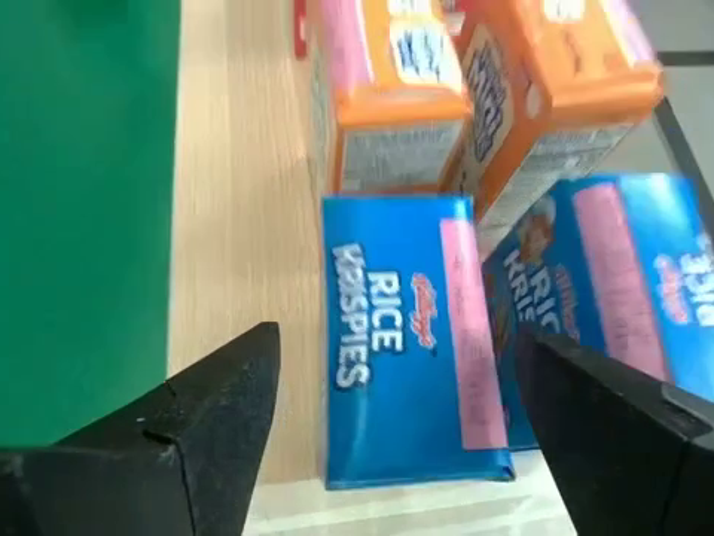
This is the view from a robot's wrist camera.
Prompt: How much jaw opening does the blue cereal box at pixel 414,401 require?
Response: Somewhere near 37 mm.

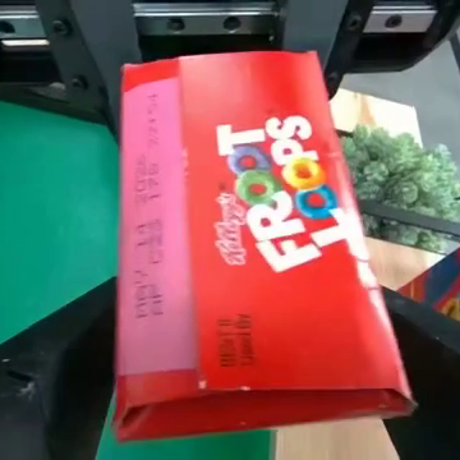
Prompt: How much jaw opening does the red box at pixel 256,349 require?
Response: Somewhere near 39 mm.

